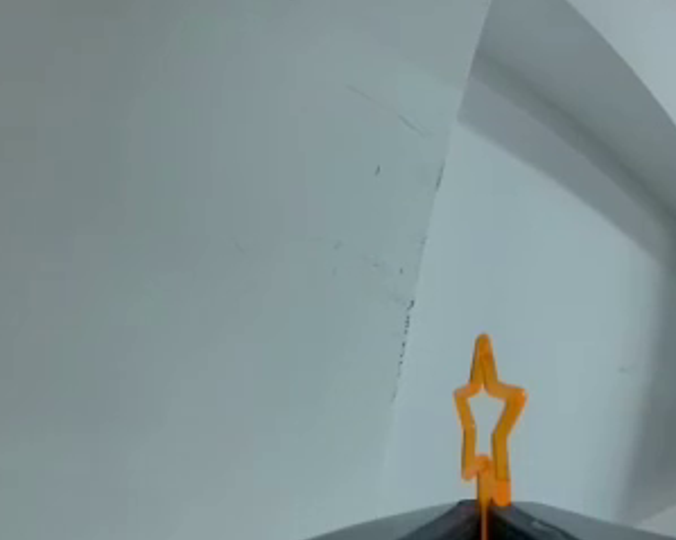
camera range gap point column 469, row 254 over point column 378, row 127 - 216 millimetres
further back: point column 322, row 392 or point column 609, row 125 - point column 609, row 125
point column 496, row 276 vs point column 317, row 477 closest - point column 317, row 477
